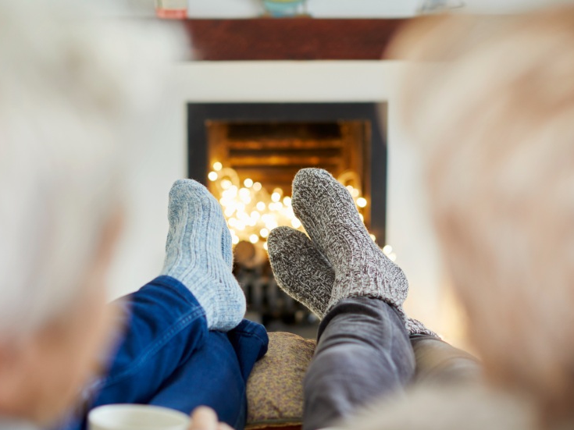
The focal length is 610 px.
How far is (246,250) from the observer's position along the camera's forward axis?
228 centimetres

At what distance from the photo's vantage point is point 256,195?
2.36 metres

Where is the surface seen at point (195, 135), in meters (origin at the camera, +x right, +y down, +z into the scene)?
(-0.34, -0.30, 2.29)

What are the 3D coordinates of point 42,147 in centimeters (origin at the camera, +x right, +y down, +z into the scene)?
(-11, -3, 27)

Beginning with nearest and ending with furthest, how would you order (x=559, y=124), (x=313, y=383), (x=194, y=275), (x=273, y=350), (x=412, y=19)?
(x=559, y=124) → (x=313, y=383) → (x=194, y=275) → (x=273, y=350) → (x=412, y=19)

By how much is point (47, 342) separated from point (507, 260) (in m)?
0.22

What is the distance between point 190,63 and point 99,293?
2044mm

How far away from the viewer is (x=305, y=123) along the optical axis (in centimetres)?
237

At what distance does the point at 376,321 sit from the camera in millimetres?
628

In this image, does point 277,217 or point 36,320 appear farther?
point 277,217

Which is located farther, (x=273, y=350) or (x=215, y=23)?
(x=215, y=23)

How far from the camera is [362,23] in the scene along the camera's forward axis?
215 centimetres

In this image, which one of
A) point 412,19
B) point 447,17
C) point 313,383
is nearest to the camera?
point 447,17

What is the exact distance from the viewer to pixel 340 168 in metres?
2.41

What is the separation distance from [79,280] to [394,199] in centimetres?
211

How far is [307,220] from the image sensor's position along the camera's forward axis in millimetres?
1228

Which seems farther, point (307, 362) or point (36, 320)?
point (307, 362)

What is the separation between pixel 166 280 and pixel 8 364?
34cm

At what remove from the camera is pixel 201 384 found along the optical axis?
0.59 m

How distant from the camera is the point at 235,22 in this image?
212cm

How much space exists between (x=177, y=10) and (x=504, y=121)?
6.96 feet

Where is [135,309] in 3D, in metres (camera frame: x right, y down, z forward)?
(-0.14, 0.09, 0.55)

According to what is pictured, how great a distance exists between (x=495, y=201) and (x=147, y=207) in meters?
2.20
